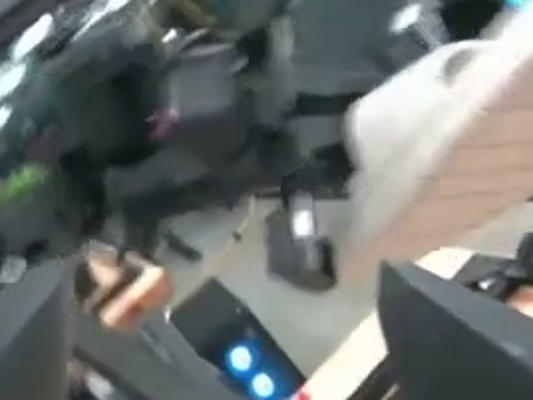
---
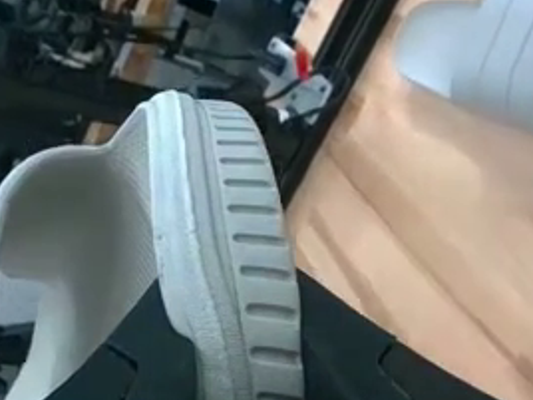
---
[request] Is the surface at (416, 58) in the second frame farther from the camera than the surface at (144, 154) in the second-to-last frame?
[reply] yes
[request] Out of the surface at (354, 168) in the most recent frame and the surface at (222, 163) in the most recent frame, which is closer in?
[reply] the surface at (222, 163) in the most recent frame
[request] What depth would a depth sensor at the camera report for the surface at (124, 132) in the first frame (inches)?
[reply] 15.4 inches
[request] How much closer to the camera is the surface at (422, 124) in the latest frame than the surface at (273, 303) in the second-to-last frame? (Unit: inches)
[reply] 102.8 inches
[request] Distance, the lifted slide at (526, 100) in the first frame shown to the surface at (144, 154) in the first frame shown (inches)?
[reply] 8.4 inches
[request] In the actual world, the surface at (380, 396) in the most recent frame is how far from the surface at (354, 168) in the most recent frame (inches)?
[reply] 24.8 inches
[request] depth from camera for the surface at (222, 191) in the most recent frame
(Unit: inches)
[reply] 3.9 inches
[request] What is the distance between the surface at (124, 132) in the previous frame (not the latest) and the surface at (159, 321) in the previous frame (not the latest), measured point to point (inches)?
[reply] 60.6 inches
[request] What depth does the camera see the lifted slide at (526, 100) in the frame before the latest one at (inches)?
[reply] 11.6 inches
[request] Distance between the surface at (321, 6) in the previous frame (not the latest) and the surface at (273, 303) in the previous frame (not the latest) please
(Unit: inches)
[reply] 58.6 inches
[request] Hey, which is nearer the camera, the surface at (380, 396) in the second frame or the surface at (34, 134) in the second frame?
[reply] the surface at (380, 396) in the second frame
